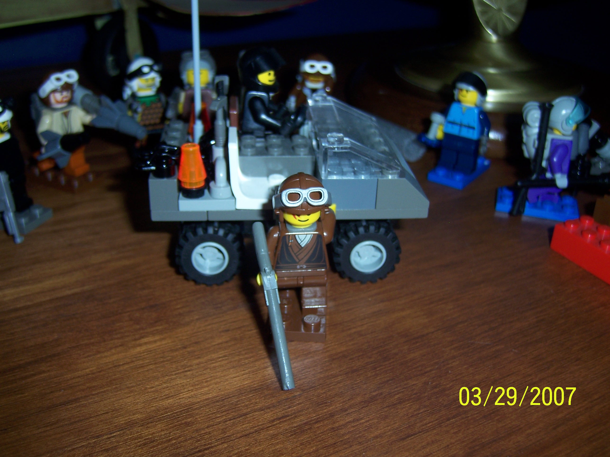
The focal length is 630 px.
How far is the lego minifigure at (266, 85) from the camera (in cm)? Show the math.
Opposite edges: (263, 46), (263, 135)
Actual size ≈ 2.9 cm
Size in pixels = 135 - 46 = 89 px
Depth = focal length · actual size / size in pixels = 630 · 2.9 / 89 = 20.5 cm
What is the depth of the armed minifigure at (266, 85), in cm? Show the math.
Opposite edges: (261, 47), (261, 135)
Actual size ≈ 2.9 cm
Size in pixels = 135 - 47 = 88 px
Depth = focal length · actual size / size in pixels = 630 · 2.9 / 88 = 20.8 cm
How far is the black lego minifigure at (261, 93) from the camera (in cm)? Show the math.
Opposite edges: (263, 47), (263, 135)
Actual size ≈ 2.9 cm
Size in pixels = 135 - 47 = 88 px
Depth = focal length · actual size / size in pixels = 630 · 2.9 / 88 = 20.8 cm
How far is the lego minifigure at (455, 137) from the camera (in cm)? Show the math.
Opposite edges: (462, 72), (462, 188)
Actual size ≈ 5.0 cm
Size in pixels = 188 - 72 = 116 px
Depth = focal length · actual size / size in pixels = 630 · 5.0 / 116 = 27.2 cm
